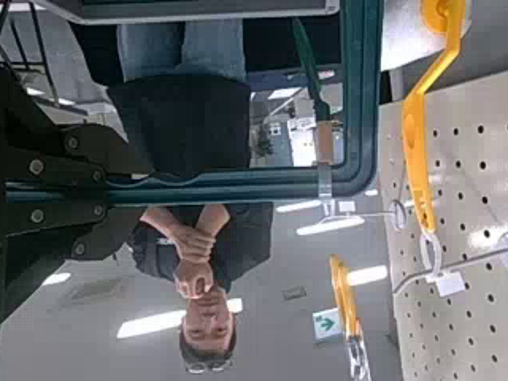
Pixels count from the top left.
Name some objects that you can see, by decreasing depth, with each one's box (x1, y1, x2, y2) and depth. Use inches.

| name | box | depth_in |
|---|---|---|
| ceiling light | [117, 298, 243, 338] | 132.5 |
| yellow handled tool | [330, 254, 362, 340] | 15.8 |
| yellow handled tool | [402, 0, 465, 233] | 7.1 |

